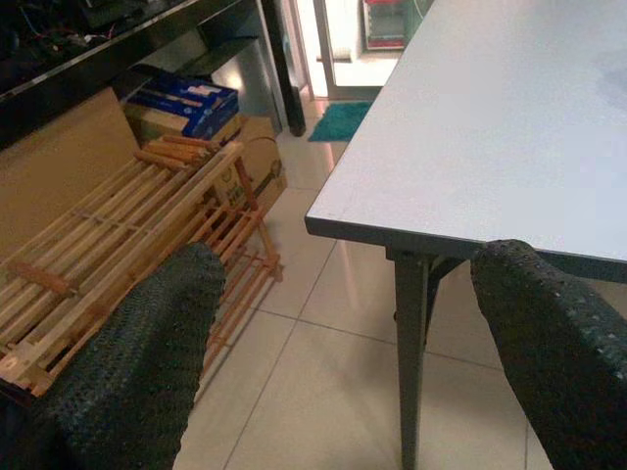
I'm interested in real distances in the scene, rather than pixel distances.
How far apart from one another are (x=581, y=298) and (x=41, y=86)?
922 millimetres

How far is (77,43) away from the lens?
81.2cm

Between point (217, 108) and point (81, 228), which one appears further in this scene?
point (217, 108)

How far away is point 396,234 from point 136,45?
2.978ft

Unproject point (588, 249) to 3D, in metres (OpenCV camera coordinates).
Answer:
(0.150, 0.010, 0.214)

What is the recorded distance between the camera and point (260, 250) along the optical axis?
1.238 m

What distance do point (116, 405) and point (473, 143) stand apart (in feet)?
1.018

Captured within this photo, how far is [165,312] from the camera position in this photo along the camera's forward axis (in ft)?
0.231

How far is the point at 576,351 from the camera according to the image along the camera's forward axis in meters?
0.063

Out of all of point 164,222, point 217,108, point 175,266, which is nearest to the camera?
point 175,266

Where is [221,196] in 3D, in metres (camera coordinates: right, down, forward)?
(-0.247, -0.095, 1.067)

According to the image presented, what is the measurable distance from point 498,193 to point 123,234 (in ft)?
2.249

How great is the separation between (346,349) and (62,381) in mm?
957

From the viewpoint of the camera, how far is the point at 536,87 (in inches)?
13.97

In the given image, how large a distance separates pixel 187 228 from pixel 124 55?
0.414 m

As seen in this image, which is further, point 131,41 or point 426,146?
point 131,41

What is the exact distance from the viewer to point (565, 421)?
0.067m

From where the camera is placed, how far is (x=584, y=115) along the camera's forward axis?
310 mm

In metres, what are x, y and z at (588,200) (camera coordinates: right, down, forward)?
(0.170, -0.019, 0.242)

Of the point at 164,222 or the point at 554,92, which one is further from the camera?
the point at 164,222

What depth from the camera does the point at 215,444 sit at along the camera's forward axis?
2.823 ft

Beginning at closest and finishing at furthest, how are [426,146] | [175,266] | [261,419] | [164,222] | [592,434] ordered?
1. [592,434]
2. [175,266]
3. [426,146]
4. [164,222]
5. [261,419]

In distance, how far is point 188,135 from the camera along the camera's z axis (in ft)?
3.332
